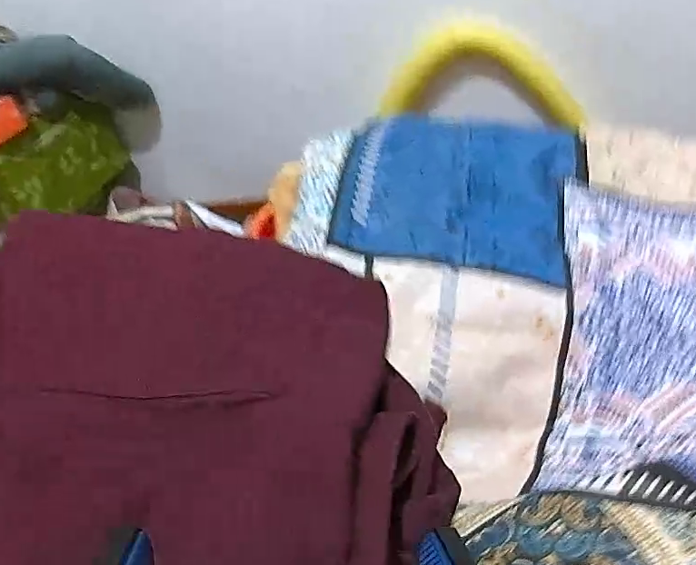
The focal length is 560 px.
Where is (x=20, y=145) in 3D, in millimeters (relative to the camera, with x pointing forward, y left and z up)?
(1145, 753, 365)

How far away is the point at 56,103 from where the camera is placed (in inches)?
48.62

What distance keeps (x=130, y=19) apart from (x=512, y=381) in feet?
4.328

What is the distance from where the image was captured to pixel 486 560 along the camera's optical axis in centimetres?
29.9

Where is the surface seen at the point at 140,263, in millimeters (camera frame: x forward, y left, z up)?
(232, 89, 10)

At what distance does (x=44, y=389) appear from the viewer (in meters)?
0.197

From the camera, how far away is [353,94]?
4.239 feet

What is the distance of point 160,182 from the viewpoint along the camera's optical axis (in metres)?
1.615

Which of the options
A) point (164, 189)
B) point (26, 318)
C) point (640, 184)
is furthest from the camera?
point (164, 189)

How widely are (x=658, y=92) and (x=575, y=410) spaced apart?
3.251 ft

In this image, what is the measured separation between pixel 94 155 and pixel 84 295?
132.7 cm

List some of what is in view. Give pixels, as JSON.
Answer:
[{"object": "maroon garment", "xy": [151, 474]}]

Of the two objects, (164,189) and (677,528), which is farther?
(164,189)

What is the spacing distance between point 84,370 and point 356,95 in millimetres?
1202

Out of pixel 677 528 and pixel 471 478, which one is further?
pixel 471 478

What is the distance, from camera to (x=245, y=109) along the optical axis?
1388 mm

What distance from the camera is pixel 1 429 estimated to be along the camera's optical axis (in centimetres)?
18.3

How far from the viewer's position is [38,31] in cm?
131.5
